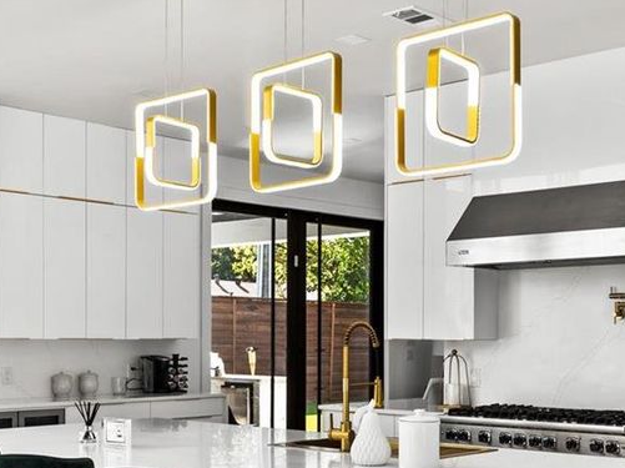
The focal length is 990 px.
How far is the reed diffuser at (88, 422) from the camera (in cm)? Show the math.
Edges: (87, 400), (85, 443)
True size ≈ 18.3 cm
Size in the image = √((87 − 85)² + (443 − 400)²) = 43 px
Distance = focal length × true size / size in the image = 990 × 18.3 / 43 = 421.3 cm
